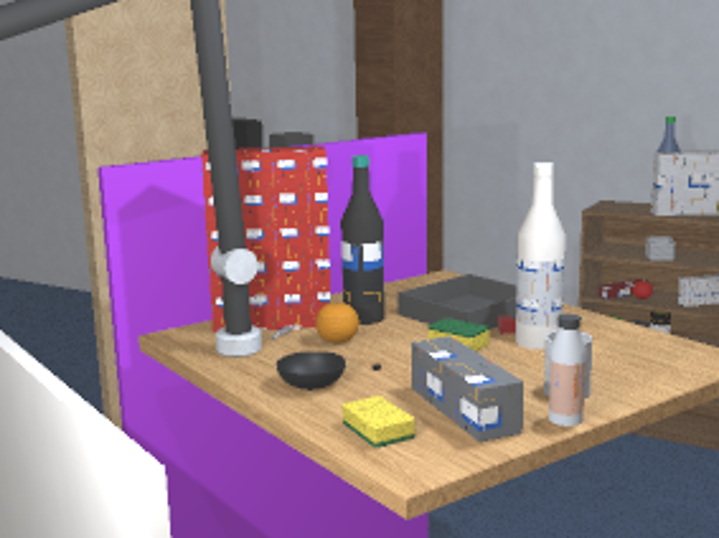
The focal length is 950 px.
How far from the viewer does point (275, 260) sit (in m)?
1.676

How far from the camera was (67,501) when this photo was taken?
3.608ft

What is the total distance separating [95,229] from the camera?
2677 millimetres

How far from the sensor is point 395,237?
209.6cm

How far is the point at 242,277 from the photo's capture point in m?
1.542

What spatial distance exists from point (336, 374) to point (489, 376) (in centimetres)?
25.5

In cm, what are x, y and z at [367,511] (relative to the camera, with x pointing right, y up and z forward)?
(1.8, -56.4, 220.2)

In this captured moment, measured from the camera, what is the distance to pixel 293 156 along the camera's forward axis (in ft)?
5.363

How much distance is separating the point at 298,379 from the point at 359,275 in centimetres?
36.0

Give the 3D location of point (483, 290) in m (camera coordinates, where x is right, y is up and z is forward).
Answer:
(0.244, -0.043, 1.858)

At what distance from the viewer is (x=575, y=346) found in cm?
124.7

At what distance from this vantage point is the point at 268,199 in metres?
1.648

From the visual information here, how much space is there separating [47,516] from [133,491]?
1.139 ft

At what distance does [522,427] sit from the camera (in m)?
1.245

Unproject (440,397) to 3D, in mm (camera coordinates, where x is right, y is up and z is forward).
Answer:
(113, -179, 1319)

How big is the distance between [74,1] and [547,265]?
2.683 ft
